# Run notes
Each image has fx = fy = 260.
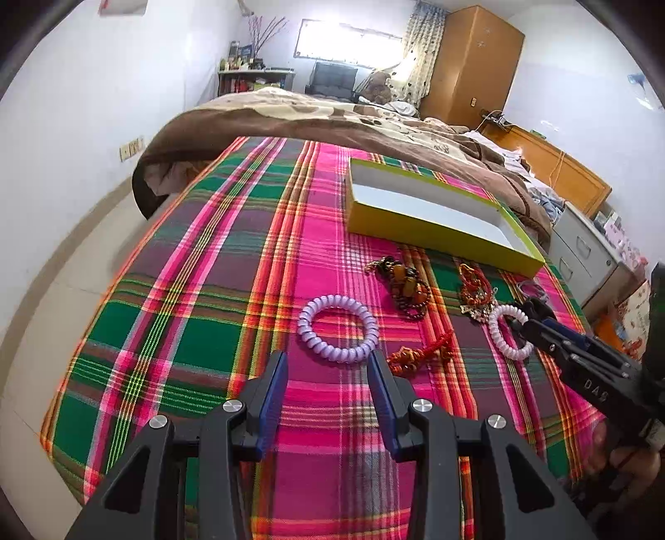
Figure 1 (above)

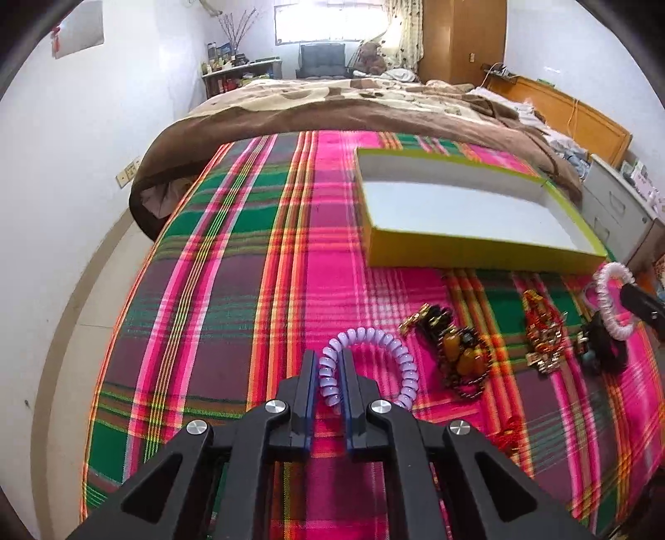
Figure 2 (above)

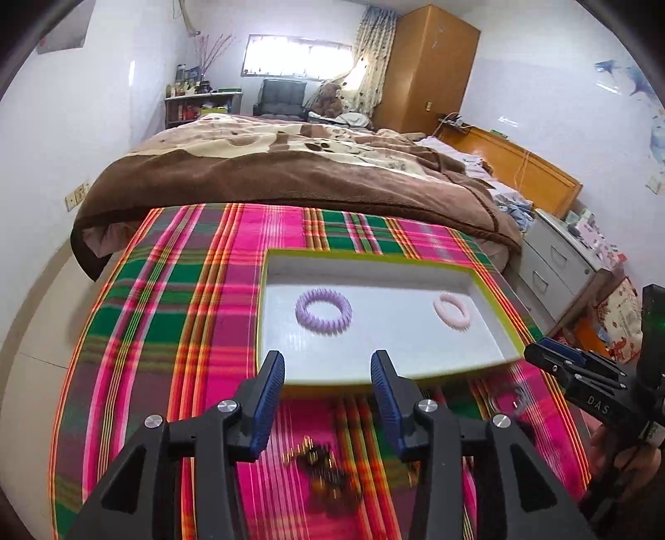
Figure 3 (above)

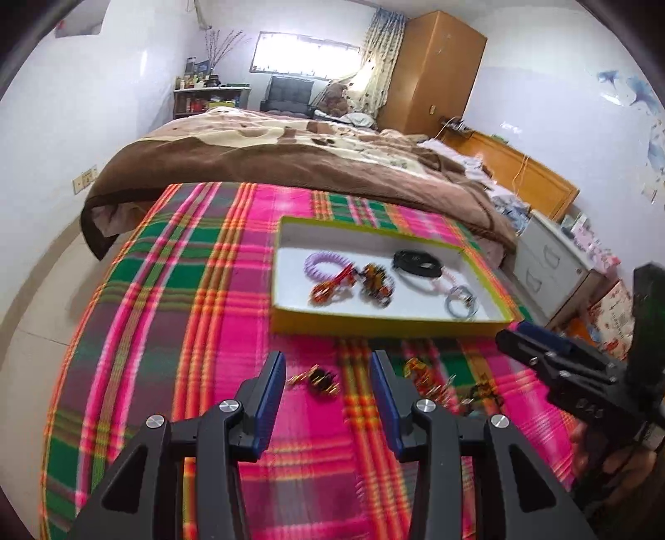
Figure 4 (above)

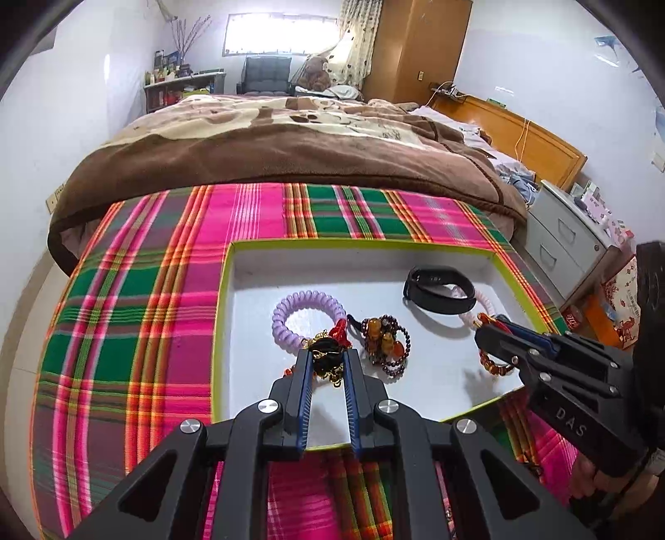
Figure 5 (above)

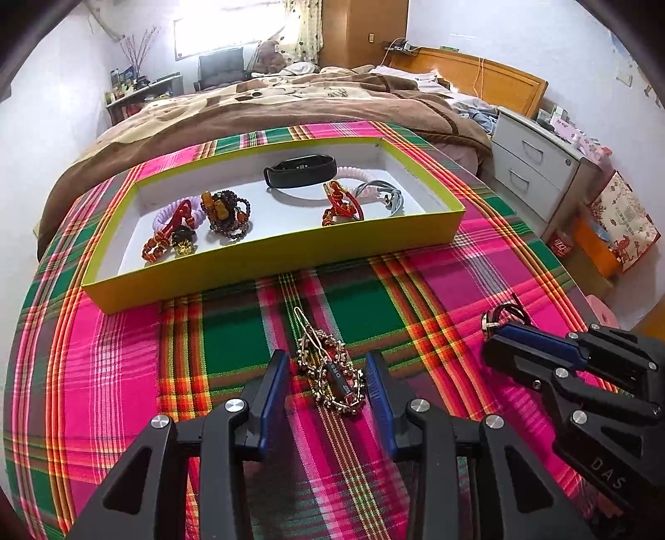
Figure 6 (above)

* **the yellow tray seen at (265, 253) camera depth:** 0.14 meters
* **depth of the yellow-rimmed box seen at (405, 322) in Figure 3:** 0.26 meters
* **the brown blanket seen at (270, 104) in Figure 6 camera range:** 0.70 meters
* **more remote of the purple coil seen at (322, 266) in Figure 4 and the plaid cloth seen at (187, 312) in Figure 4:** the purple coil
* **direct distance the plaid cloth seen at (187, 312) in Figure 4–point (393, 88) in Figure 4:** 2.92 meters
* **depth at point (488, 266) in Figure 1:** 0.27 meters
